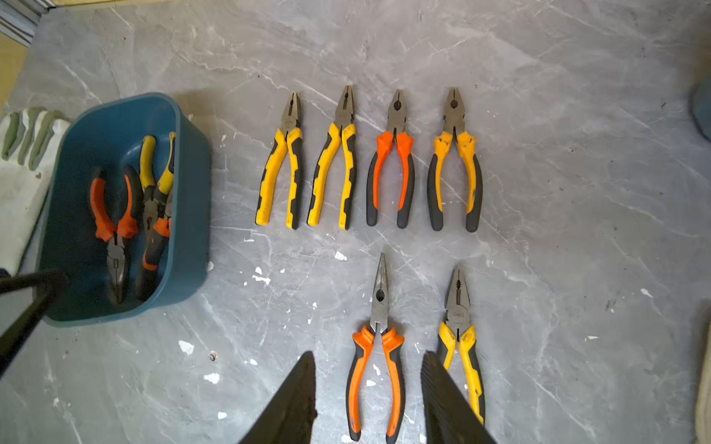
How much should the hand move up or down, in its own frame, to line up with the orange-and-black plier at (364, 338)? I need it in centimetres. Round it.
12 down
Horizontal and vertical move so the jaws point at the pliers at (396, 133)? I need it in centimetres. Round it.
4 right and 4 up
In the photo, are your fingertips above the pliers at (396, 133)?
No
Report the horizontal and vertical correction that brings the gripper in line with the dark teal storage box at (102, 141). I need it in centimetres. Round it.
34 left and 3 up
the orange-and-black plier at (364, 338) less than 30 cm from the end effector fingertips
Yes
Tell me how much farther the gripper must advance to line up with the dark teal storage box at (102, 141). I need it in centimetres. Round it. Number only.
27
